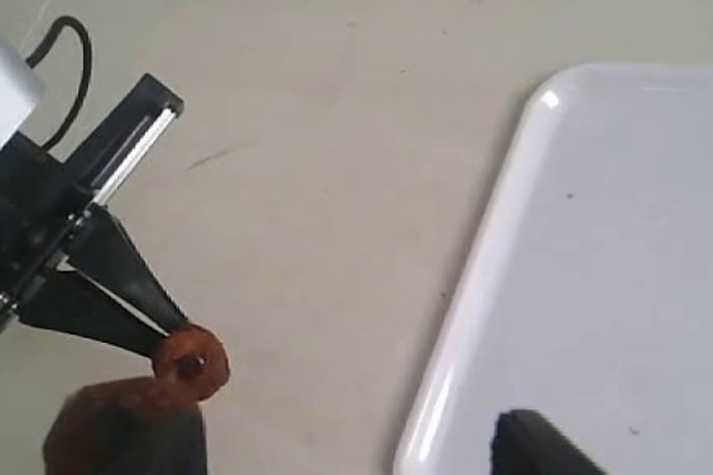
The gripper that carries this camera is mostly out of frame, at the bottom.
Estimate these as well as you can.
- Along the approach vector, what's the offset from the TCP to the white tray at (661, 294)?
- Approximately 24.4 centimeters
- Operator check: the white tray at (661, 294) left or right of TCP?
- Right
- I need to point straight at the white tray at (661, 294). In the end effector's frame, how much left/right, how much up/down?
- Right by 15.1 centimeters / down by 7.9 centimeters
